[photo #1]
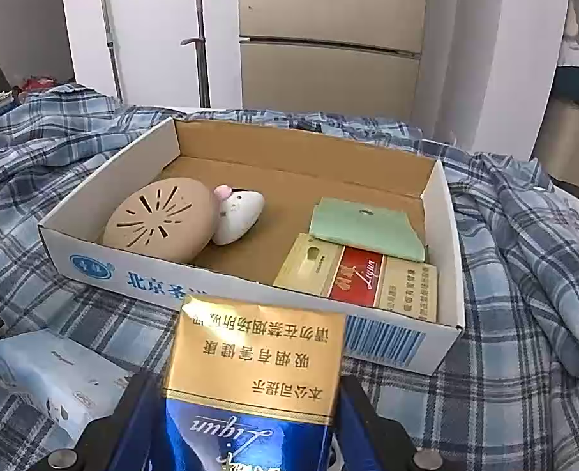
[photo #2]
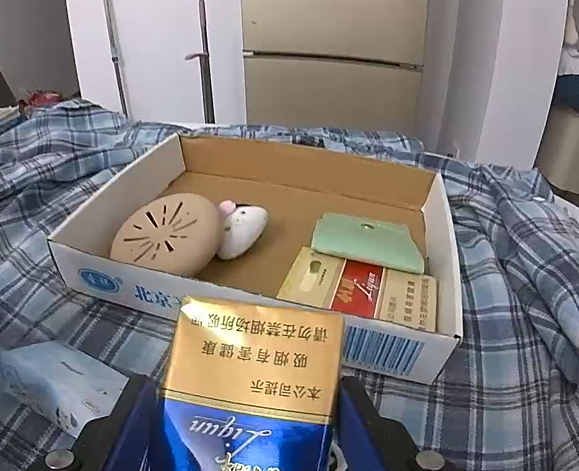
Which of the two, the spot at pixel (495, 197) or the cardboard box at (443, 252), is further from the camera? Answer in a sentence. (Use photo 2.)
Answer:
That would be the spot at pixel (495, 197).
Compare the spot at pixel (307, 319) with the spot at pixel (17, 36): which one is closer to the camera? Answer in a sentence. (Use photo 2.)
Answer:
The closer one is the spot at pixel (307, 319).
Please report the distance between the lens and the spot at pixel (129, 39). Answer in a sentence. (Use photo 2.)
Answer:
I'd estimate 150 centimetres.
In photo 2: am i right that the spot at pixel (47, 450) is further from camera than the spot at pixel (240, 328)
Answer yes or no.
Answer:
yes
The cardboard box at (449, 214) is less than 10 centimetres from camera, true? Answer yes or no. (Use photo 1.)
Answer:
no
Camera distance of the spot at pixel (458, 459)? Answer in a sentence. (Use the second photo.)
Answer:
The depth is 16 centimetres.
